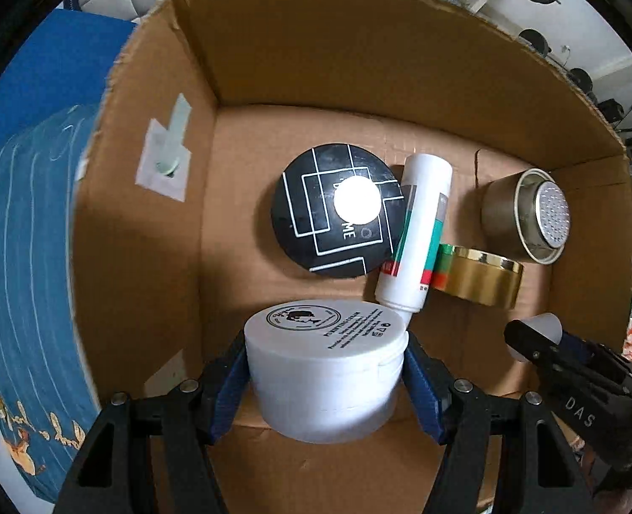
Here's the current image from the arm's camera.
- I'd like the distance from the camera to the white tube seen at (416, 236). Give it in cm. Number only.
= 13.6
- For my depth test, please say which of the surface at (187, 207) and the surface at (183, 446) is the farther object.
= surface at (187, 207)
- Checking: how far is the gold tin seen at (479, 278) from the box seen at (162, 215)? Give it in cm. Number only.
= 16.7
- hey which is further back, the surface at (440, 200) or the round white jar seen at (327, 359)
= surface at (440, 200)
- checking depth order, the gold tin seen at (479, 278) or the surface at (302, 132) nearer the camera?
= gold tin seen at (479, 278)
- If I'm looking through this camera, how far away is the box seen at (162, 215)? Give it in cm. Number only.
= 10.5
